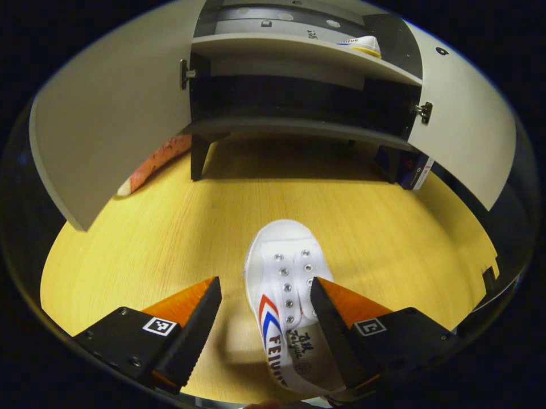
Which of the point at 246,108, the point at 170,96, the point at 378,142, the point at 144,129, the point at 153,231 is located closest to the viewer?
the point at 144,129

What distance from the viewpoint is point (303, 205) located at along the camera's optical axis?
0.28 metres

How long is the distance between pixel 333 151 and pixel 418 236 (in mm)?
317

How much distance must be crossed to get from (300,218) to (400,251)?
0.17 m

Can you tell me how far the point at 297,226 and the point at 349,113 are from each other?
46.5cm

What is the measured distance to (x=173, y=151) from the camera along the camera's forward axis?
1.106 feet

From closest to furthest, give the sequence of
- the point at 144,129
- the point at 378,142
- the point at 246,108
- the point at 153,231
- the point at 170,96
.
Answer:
1. the point at 144,129
2. the point at 170,96
3. the point at 153,231
4. the point at 378,142
5. the point at 246,108

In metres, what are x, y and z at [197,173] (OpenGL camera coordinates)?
(-0.136, 0.064, -0.304)

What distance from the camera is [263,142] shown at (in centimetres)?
44.8

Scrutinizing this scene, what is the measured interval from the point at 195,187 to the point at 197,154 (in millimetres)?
67

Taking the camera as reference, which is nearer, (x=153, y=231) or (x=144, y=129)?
(x=144, y=129)

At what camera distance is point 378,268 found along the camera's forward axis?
0.627 feet

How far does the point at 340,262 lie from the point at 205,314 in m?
0.17

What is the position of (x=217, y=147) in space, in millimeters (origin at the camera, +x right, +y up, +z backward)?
(-136, 161, -415)

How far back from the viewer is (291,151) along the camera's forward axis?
0.42 meters

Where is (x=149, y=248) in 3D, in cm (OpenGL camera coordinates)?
(-16.6, -6.7, -19.7)

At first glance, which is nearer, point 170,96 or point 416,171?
point 170,96

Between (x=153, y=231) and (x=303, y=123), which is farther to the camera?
(x=303, y=123)

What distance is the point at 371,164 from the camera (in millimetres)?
414

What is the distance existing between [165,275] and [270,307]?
13.3 cm

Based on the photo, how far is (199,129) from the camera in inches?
9.20

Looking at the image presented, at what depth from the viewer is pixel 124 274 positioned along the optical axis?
0.526 ft

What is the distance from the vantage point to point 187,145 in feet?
1.22
